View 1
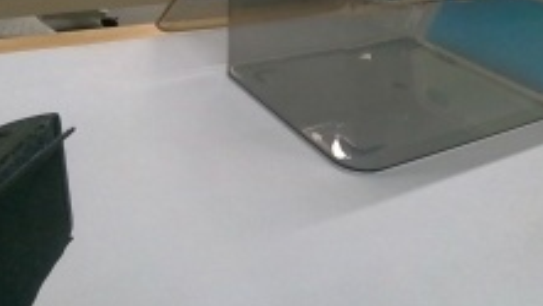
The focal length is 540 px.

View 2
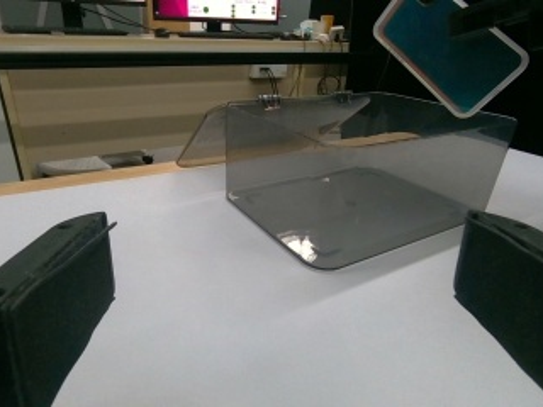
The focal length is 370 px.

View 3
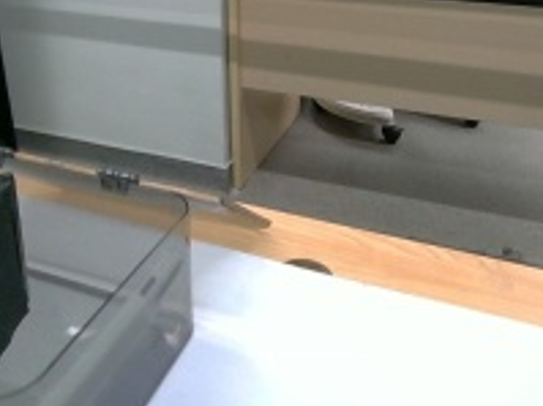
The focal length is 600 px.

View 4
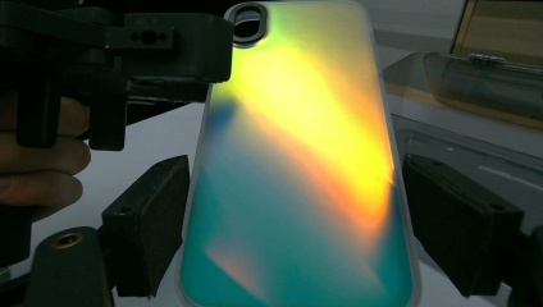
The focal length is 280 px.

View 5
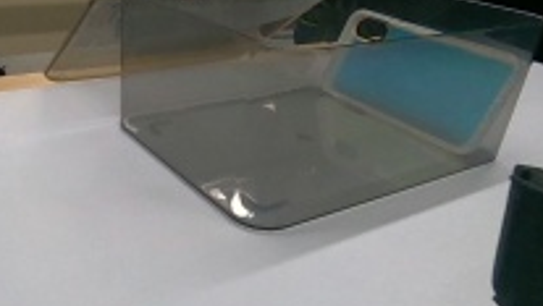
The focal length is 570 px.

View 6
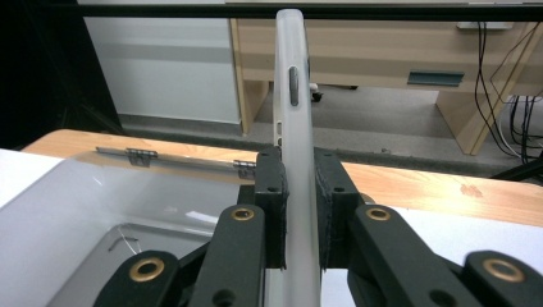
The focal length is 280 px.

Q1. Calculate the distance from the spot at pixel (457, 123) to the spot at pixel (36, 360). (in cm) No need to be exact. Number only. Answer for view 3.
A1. 204

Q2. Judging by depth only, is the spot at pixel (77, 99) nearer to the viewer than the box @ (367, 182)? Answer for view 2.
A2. No

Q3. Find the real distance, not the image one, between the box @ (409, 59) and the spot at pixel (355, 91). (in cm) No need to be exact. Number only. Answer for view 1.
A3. 3

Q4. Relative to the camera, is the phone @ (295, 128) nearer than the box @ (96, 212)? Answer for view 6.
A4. Yes

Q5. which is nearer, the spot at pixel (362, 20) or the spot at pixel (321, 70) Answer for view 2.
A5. spot at pixel (362, 20)

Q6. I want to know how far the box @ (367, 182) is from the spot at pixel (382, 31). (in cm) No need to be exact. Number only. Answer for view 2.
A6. 23

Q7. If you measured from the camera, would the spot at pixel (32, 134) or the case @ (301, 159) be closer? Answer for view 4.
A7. case @ (301, 159)

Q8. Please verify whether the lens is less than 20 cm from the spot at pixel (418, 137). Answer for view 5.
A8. No

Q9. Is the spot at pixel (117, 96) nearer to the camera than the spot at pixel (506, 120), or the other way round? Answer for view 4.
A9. spot at pixel (117, 96)

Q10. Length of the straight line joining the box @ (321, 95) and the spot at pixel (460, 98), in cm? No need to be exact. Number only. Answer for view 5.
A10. 12

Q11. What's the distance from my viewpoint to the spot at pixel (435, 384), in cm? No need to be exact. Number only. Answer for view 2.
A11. 20

